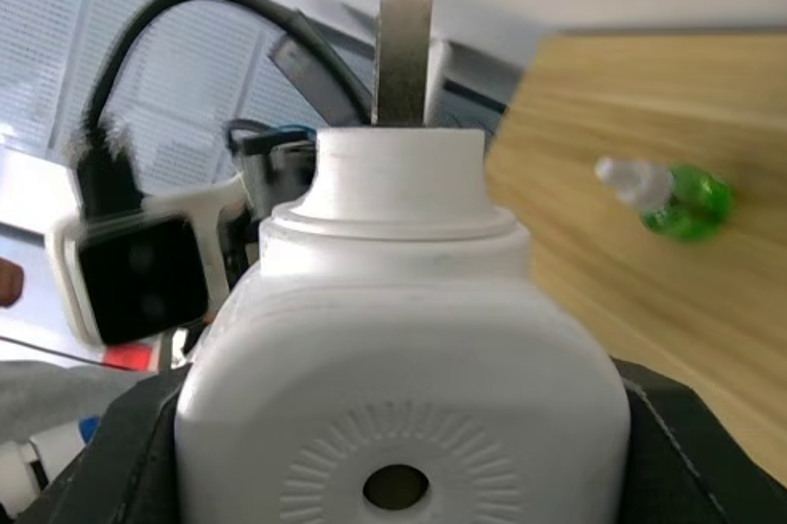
Suppose the image is mirrored so that its top and bottom trade places. Is the green bottle seen at (680, 200) then on the left or right side?
right
Would turning the camera left swing it away from or toward the green bottle seen at (680, 200)?
away from
